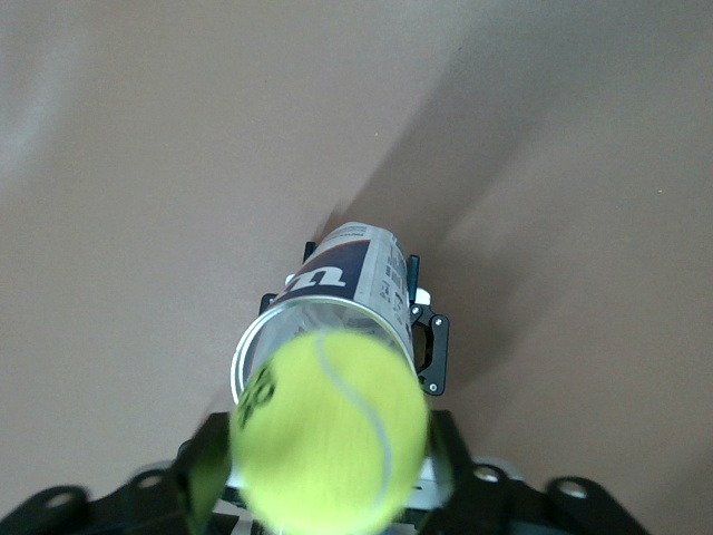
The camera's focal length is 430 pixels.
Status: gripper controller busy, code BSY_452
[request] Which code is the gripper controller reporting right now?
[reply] The gripper controller is reporting code BSY_452.
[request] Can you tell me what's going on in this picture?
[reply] A yellow-green tennis ball is held in front of the open end of a labelled can, with black gripper parts around them and a plain greyish-beige surface behind.
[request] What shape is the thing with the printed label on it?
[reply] A cylinder
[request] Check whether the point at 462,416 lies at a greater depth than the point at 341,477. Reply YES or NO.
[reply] YES
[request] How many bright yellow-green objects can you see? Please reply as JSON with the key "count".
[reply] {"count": 1}
